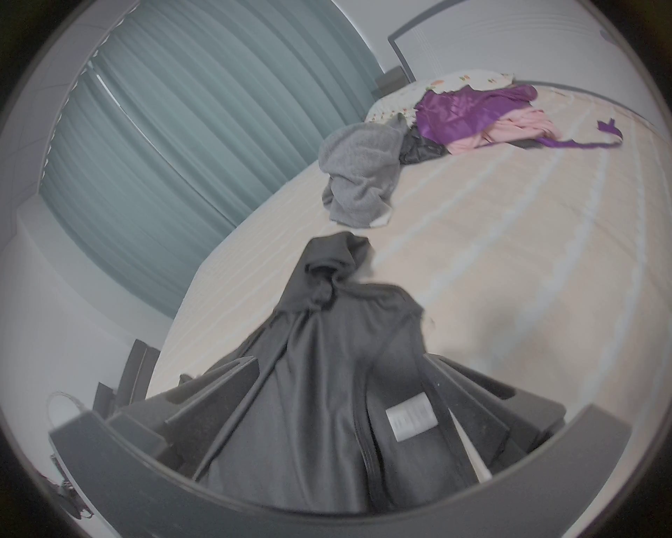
Depth estimate for pixel (x=288, y=391), please. No need to be exact.
Answer:
0.16 m
How far off is pixel (x=369, y=203) from whoever took this picture? No need to be exact.
Answer:
0.23 m
Guess how far pixel (x=221, y=246) is from the lens. No need to be exact.
Answer:
1.03 m
Is pixel (x=400, y=265) more in the foreground than pixel (x=286, y=151)? Reply YES or NO.
Answer:
YES
